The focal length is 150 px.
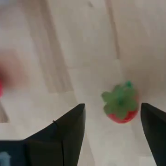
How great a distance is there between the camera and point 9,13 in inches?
5.28

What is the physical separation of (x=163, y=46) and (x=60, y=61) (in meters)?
0.083

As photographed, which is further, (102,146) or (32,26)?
(102,146)

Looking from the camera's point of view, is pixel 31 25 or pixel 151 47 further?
pixel 31 25

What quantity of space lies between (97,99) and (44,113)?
64 mm

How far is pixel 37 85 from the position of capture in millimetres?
153

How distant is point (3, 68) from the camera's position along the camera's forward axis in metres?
0.159

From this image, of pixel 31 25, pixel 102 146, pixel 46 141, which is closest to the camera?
pixel 46 141

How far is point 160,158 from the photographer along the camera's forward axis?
7.5 centimetres

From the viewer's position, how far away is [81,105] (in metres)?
0.103

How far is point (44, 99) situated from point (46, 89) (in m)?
0.012

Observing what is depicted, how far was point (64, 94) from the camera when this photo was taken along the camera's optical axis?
14.5 centimetres

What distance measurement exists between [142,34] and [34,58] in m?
0.096

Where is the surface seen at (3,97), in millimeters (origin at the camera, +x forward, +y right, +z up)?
(176, -87, -16)

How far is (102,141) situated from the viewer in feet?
0.497

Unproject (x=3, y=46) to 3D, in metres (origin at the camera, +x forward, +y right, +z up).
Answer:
(0.150, -0.075, 0.034)

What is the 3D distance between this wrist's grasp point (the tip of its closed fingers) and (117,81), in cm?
2.6

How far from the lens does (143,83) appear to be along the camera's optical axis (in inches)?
4.52

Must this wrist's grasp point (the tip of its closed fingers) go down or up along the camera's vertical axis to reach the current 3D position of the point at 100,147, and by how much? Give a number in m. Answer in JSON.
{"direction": "down", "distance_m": 0.049}

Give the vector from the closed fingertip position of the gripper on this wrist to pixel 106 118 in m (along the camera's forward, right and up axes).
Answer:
(0.032, 0.001, -0.015)

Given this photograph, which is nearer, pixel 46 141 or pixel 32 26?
pixel 46 141

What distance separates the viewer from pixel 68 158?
68 mm

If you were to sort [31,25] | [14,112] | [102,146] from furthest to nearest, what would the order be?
[14,112] > [102,146] > [31,25]

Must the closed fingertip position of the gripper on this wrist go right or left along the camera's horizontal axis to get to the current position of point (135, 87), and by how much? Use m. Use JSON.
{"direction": "right", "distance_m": 0.021}

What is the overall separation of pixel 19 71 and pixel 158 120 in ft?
0.433

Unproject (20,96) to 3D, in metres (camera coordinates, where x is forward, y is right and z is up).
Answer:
(0.166, -0.066, -0.014)

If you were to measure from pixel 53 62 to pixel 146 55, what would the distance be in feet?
0.259
